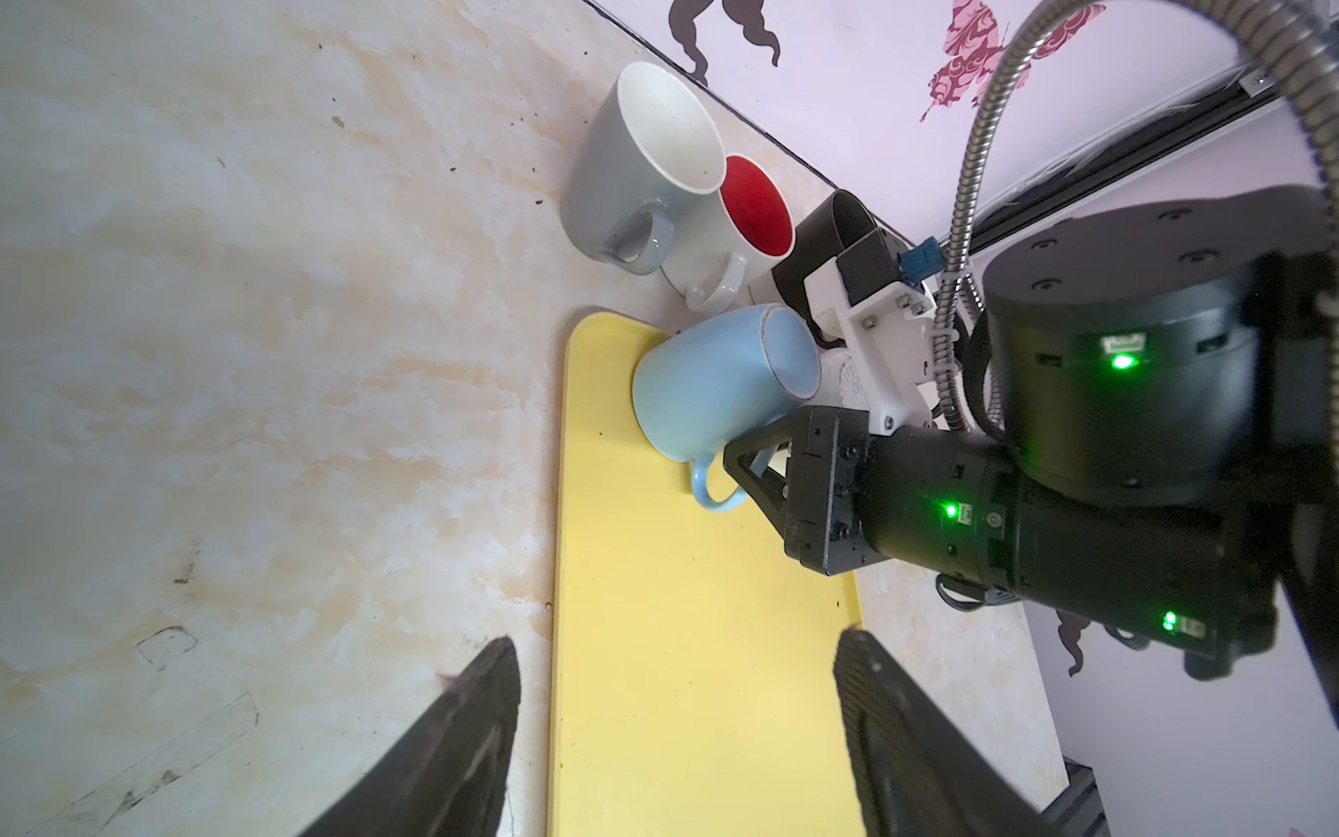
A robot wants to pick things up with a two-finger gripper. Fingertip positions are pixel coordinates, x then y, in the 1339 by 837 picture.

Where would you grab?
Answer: [[584, 109], [691, 228]]

